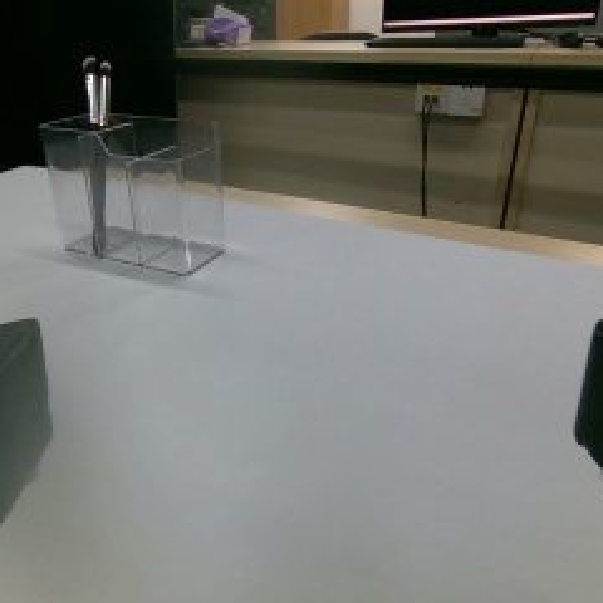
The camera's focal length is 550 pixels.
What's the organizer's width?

13.3 centimetres

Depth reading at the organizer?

37.9 centimetres

